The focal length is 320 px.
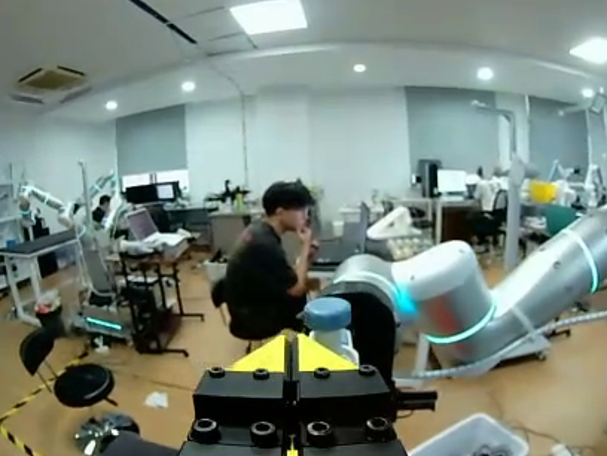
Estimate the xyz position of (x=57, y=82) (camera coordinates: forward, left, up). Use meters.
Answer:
(2.650, 2.959, 1.747)

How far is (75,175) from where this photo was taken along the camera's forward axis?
168.92 inches

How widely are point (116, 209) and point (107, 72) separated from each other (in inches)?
71.39

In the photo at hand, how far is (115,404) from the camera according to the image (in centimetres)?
110.7

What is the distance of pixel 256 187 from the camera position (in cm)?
490.9

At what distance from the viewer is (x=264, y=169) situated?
4.857 metres

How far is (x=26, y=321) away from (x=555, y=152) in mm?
8070

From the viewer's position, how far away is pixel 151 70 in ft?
10.299

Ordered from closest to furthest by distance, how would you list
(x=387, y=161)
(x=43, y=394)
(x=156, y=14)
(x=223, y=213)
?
(x=43, y=394), (x=156, y=14), (x=223, y=213), (x=387, y=161)

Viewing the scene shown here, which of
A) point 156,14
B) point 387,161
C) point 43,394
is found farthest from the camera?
point 387,161

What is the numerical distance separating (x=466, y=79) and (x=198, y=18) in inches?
150.24

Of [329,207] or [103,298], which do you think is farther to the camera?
[329,207]

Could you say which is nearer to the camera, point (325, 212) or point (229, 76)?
point (229, 76)

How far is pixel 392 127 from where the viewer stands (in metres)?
4.696

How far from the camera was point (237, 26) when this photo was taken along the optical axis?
8.165 ft

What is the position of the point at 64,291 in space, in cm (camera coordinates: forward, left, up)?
(269.9, 260.6, -72.0)

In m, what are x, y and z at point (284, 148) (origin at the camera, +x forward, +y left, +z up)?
(4.773, 0.281, 1.227)

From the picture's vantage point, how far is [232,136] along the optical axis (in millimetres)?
4924

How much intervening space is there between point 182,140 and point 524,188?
227.70 inches

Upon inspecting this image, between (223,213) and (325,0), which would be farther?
(223,213)

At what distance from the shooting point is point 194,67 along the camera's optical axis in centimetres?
316.7

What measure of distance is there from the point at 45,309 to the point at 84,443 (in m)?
1.409

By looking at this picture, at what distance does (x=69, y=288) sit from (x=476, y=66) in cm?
570.4
